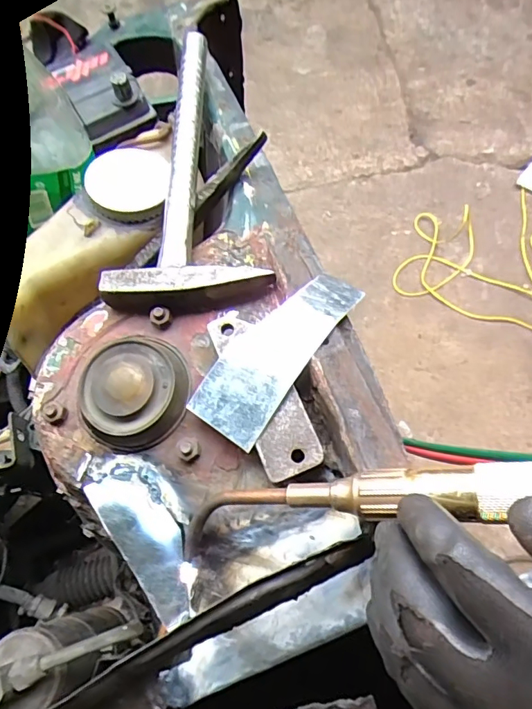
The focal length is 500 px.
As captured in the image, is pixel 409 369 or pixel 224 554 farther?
pixel 409 369

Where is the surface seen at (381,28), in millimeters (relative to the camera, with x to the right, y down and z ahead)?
(411, -1165, 1780)

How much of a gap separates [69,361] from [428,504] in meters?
0.26

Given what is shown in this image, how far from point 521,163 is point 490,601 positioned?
1.84 metres

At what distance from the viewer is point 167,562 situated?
1.037 feet

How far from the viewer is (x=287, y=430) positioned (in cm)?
31.2

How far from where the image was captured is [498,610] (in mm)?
181

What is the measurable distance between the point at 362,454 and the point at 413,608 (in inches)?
3.73

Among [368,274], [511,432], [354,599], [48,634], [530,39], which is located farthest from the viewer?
[530,39]

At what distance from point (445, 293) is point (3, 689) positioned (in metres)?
1.36

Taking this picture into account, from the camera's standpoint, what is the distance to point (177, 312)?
361 millimetres

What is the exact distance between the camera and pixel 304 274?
35.8cm

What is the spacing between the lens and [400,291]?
1.45 meters

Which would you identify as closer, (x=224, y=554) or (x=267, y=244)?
(x=224, y=554)

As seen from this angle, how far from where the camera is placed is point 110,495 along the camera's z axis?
32.5 cm

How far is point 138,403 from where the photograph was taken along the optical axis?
317 millimetres

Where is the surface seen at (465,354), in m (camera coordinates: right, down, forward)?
(0.548, 0.001, 1.369)

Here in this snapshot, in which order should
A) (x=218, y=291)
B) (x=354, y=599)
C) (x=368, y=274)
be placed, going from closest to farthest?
1. (x=354, y=599)
2. (x=218, y=291)
3. (x=368, y=274)

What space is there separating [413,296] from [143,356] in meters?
1.23

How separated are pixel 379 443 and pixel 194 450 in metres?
0.12

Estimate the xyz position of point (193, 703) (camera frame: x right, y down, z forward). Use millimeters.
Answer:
(-44, 210, 300)

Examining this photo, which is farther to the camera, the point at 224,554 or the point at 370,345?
the point at 370,345

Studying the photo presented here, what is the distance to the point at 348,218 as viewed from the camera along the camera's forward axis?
5.109ft
